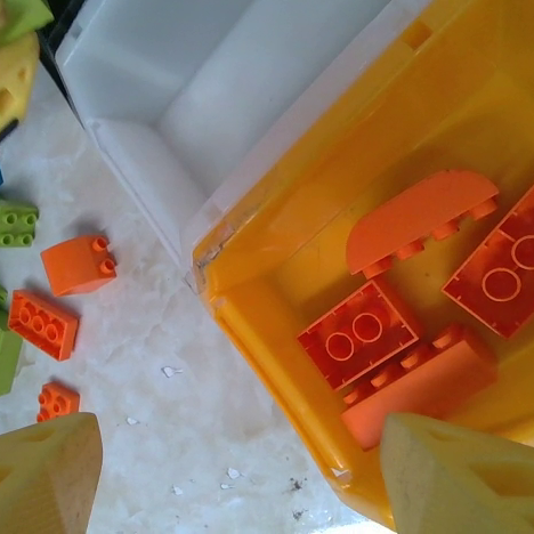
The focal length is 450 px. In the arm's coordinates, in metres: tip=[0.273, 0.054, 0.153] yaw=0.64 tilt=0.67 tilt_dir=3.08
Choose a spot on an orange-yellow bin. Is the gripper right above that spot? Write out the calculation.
Orange-yellow bin: pixel (444, 113)
Spot straight below the gripper: (383, 335)
Offset right in the image ≈ 0.022 m
Offset up in the image ≈ 0.098 m
Image right, in the arm's axes = (cos(yaw), sin(yaw)) = (cos(0.64), sin(0.64)) = (0.802, 0.597)
Image up, in the arm's axes = (-sin(yaw), cos(yaw)) = (-0.597, 0.802)
Move = offset right × image right + offset up × image up = 0.022 × (0.802, 0.597) + 0.098 × (-0.597, 0.802) = (-0.041, 0.092) m
Goal = tip + move = (0.273, 0.054) + (-0.041, 0.092) = (0.232, 0.146) m
Length of the move = √((-0.041)² + 0.092²) = 0.101 m
Lined up (within 0.02 m)? 0.101 ≥ 0.02, so no
